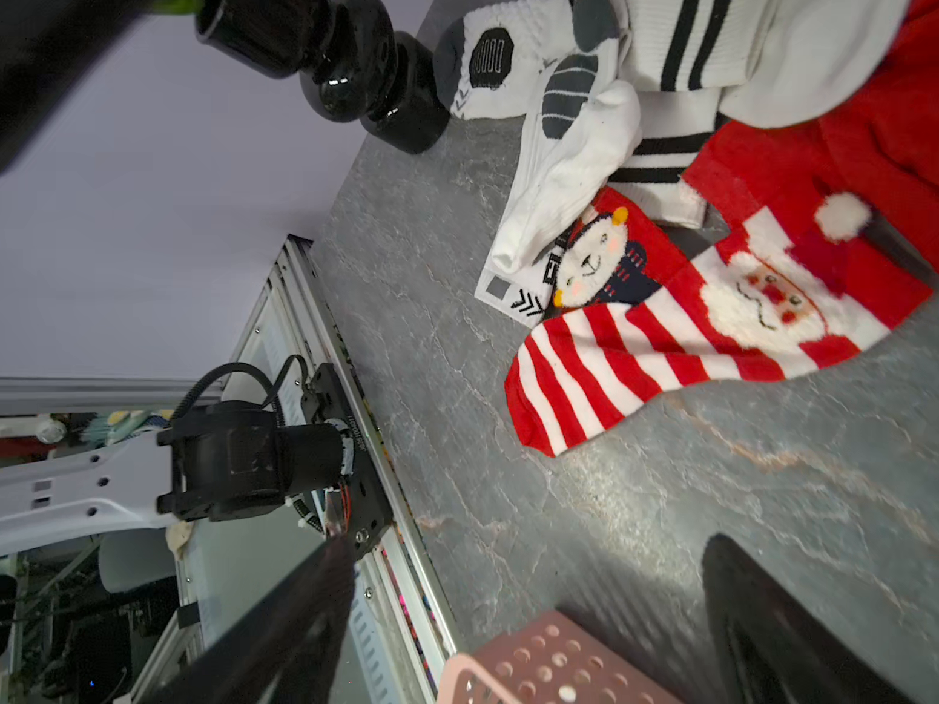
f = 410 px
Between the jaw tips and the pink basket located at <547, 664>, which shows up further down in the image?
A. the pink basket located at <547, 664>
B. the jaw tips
A
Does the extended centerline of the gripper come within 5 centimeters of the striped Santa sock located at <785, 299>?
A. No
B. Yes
A
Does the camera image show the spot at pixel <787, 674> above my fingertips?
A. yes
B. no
B
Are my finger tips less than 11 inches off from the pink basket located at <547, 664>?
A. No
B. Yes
B
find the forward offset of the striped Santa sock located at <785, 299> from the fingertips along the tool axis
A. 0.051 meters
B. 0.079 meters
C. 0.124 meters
C
